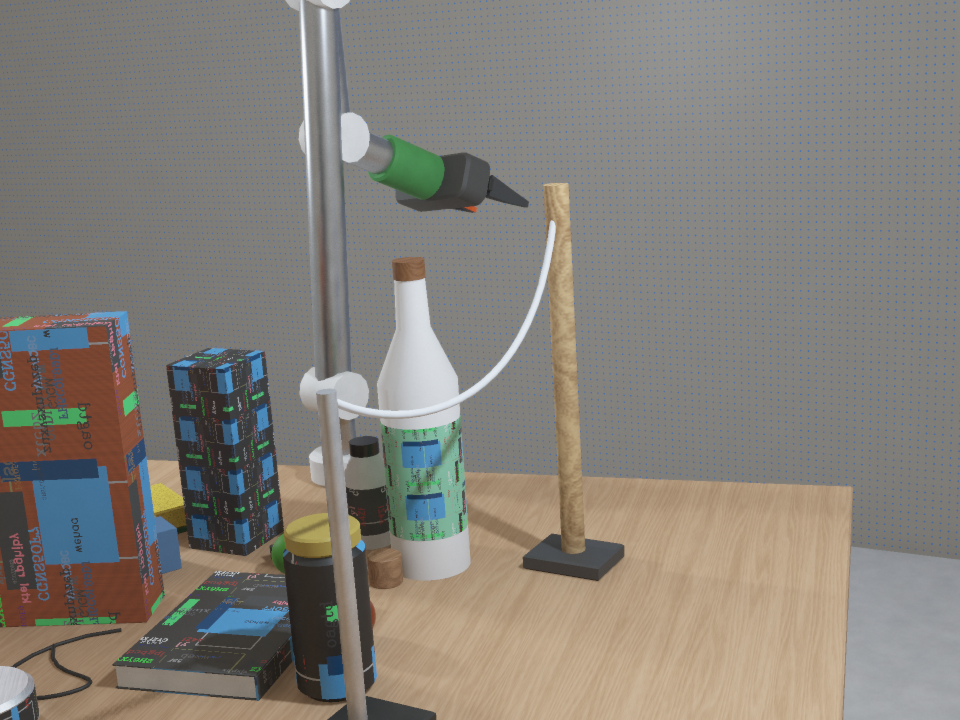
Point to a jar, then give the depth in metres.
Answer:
(321, 607), 0.998 metres

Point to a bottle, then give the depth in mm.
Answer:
(423, 440), 1203 mm

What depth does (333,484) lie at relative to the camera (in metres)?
0.893

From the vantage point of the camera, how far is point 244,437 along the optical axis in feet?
4.295

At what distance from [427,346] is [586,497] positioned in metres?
0.321

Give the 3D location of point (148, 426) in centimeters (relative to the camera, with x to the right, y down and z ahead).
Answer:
(-113.1, 22.7, 446.1)

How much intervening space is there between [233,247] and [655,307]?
4.579 ft

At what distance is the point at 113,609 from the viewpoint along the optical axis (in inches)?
46.63

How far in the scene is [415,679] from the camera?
1.052 meters

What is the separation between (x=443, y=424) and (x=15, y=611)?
0.425m

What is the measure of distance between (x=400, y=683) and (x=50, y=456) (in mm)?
374

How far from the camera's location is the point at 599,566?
1.210m

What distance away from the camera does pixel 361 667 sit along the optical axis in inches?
36.71

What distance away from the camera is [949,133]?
3.054 m

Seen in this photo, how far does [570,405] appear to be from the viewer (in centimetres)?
120.3

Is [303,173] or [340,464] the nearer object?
[340,464]

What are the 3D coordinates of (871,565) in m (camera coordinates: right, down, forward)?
(0.987, 0.518, 3.298)

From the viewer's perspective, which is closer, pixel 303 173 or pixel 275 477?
pixel 275 477

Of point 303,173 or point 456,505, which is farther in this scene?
point 303,173
